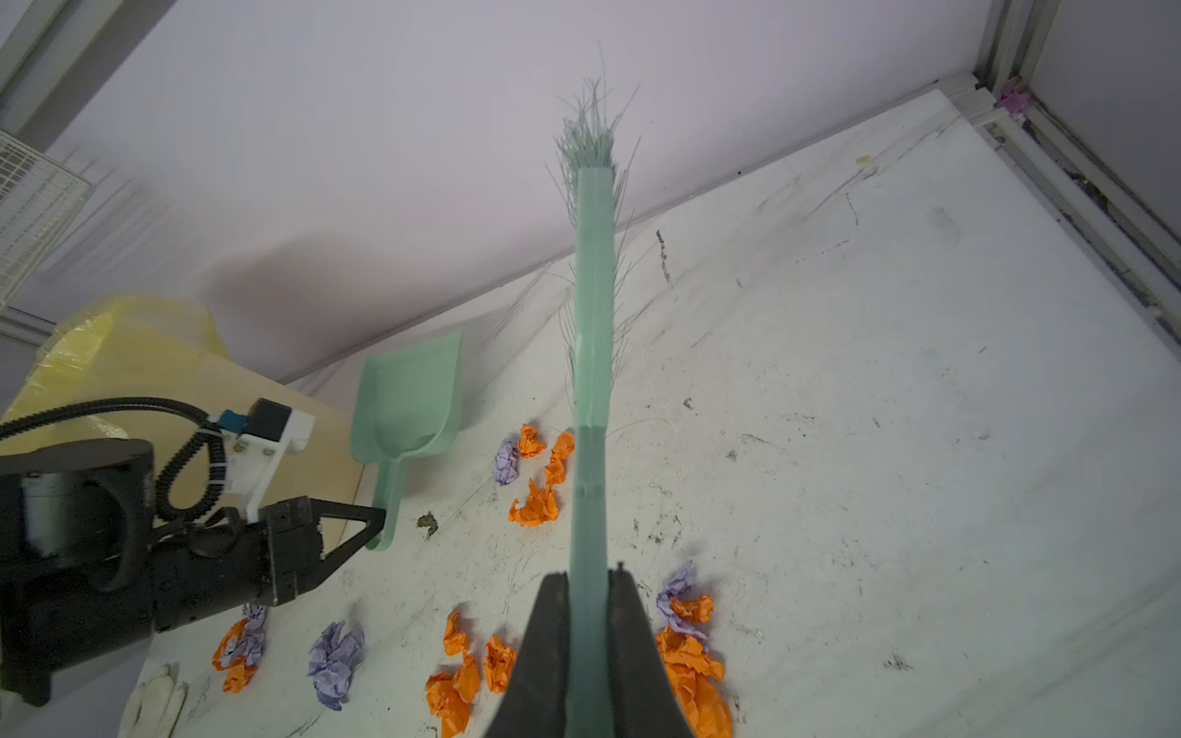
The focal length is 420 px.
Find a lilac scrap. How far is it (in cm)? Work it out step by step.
Location: (334, 654)
Edges: (309, 657), (354, 670)
Apparent size = sqrt((354 - 309)^2 + (670 - 657)^2) = 47 px
True size: about 4.3 cm
Depth = focal length * true size / apparent size = 420 * 4.3 / 47 = 38.4 cm
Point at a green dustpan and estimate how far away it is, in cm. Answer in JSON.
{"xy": [408, 393], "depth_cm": 48.5}
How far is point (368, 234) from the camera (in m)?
0.517
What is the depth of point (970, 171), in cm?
33.6
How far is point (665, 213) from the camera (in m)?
0.474
